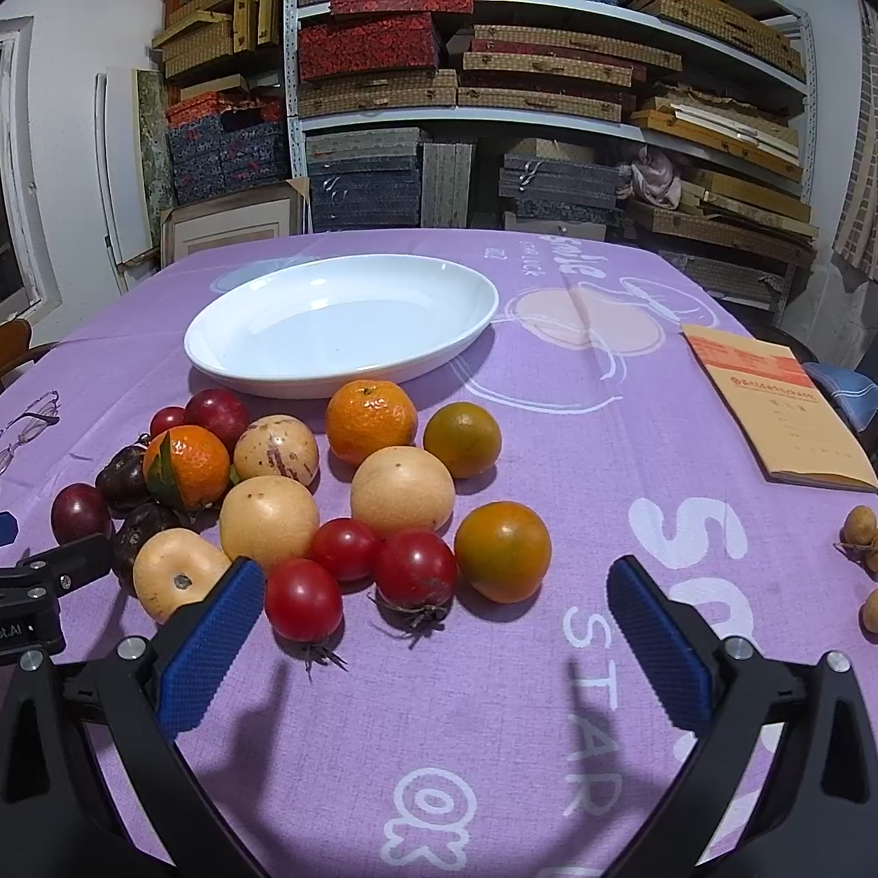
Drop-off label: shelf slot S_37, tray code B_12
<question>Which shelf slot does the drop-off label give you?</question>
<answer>Shelf slot S_37.</answer>
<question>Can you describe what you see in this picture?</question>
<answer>A group of fruits and tomatoes sits beside a white oval dish on a printed tablecloth, with a booklet to the right, gripper fingers in the foreground and shelves of stacked boxes behind.</answer>
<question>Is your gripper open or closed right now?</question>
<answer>My gripper is open, with its two fingers spread apart.</answer>
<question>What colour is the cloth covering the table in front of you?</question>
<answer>The tablecloth is purple.</answer>
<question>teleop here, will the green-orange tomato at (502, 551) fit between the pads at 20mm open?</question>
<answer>no</answer>
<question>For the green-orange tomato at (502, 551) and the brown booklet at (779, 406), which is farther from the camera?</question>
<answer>the brown booklet</answer>
